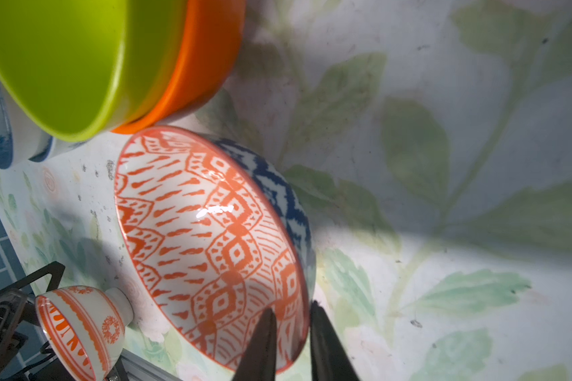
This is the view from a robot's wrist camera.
how far to strafe and how far to raise or lower to aim at the orange-white patterned bowl seen at (84,317)
[millimeters]
Answer: left: 209, then down: 126
In image terms, is the lime-green bowl seen at (55,27) left of the end effector?
Answer: Yes.
For alignment with the orange bowl seen at (211,41), how should the TCP move across and up or down in its own frame? [millimeters]
Answer: left: 27, then up: 95
How much do I need to move up or down, in my own frame, to center the gripper on the lime-green bowl seen at (55,27)? [millimeters]
Answer: up: 101
How far forward, along the gripper's axis, is the orange bowl seen at (211,41) from the tips of the jaws? [millimeters]
Answer: 28
